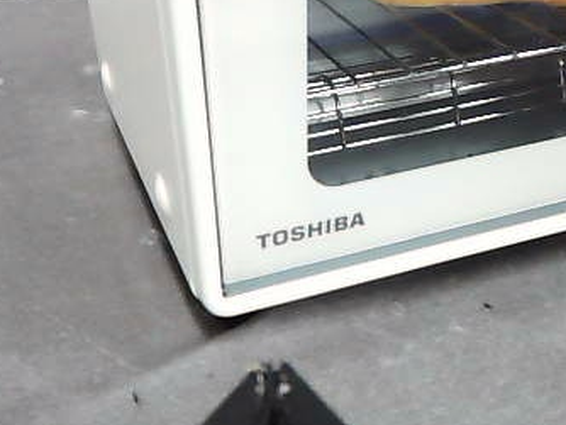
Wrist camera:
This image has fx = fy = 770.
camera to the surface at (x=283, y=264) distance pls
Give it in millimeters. About 274 mm.
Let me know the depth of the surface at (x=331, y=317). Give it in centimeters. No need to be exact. 30 cm from the camera.
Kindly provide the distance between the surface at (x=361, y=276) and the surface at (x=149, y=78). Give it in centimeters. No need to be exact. About 11 cm apart.
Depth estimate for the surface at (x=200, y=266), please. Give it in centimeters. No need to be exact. It's 26 cm away.
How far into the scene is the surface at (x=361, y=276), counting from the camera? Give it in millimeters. Approximately 288 mm.
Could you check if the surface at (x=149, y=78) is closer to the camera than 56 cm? yes
